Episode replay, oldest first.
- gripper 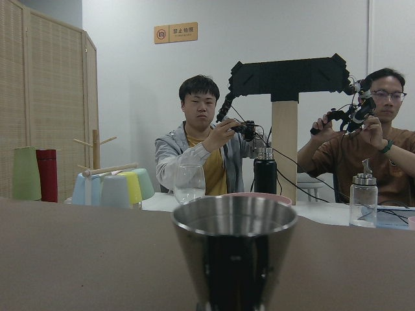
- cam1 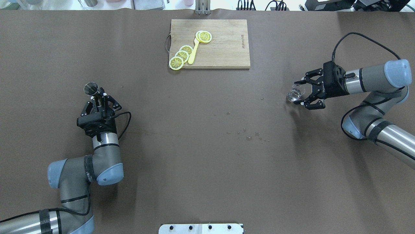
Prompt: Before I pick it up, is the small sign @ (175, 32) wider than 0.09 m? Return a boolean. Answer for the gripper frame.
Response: true

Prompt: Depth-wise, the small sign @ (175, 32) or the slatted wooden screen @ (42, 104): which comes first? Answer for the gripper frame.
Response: Should be the slatted wooden screen.

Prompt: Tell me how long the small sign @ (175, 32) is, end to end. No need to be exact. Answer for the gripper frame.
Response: Roughly 0.4 m at its longest.

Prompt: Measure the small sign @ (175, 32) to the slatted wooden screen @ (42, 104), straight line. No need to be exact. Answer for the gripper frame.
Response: Roughly 1.4 m in a straight line.

